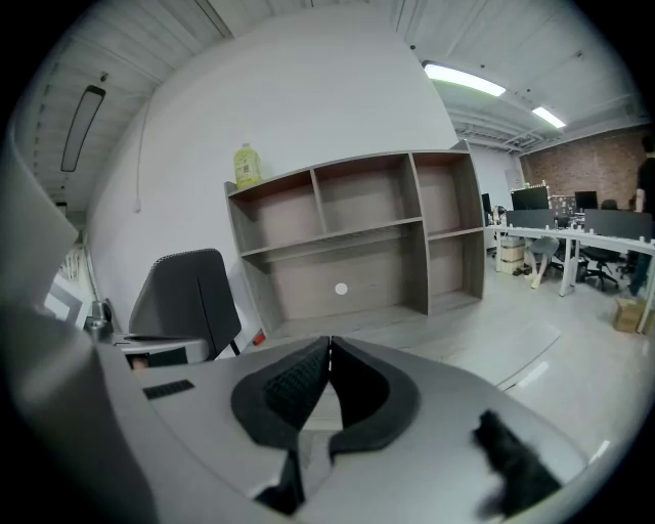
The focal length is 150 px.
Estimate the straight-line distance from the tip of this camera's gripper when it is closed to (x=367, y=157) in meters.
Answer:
0.488

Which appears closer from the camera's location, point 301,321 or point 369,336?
point 369,336

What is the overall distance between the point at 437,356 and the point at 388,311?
0.273 meters

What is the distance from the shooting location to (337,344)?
96 mm

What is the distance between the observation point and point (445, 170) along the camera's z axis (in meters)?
0.495

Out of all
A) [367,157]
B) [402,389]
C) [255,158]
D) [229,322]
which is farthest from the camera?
[229,322]

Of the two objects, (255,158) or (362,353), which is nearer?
(362,353)

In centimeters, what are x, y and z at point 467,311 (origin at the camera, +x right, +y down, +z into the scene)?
(48.4, 17.5, 42.8)

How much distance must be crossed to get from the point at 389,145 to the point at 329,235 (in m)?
0.448

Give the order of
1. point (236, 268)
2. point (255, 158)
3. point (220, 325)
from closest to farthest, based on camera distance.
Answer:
point (255, 158)
point (220, 325)
point (236, 268)

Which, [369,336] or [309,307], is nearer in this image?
[369,336]

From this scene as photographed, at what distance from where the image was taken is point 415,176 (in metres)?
0.401

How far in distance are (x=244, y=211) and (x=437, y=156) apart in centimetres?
74.0

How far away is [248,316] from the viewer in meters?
0.688

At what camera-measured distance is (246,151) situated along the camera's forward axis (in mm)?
424

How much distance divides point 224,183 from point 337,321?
2.169 ft

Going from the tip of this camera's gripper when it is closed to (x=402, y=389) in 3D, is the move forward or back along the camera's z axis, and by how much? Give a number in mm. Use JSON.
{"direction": "back", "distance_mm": 60}

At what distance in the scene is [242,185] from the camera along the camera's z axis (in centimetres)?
44.5

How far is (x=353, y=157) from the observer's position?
1.332 ft

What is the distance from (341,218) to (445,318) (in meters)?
0.517

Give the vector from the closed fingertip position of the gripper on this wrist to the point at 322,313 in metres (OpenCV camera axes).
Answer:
(-0.026, 0.170, 0.544)

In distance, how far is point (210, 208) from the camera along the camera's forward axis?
1.969ft

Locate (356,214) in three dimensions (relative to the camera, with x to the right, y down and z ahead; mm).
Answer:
(99, -181, 563)

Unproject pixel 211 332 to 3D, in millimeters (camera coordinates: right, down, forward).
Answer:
(-437, 256, 457)

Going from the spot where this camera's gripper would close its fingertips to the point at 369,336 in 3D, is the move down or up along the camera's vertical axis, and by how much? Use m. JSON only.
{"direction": "down", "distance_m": 0.186}

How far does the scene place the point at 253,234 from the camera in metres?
0.591

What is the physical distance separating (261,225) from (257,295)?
0.922ft
